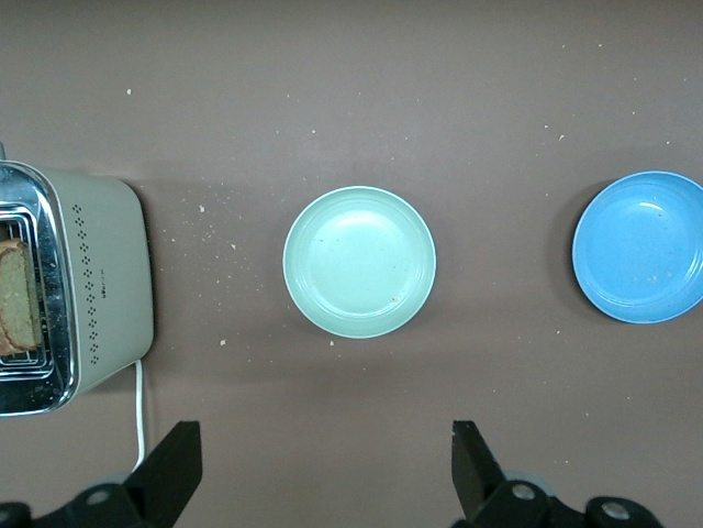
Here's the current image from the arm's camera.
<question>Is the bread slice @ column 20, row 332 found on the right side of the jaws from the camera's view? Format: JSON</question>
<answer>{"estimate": false}</answer>
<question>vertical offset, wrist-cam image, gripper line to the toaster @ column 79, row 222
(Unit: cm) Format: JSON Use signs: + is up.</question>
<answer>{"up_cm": 8.5}</answer>
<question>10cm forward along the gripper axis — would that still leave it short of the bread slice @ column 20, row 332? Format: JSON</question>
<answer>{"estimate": true}</answer>
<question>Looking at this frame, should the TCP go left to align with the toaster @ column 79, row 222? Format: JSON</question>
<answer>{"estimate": true}</answer>
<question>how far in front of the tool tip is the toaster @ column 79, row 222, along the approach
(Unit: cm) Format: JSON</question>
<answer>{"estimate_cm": 27.3}</answer>
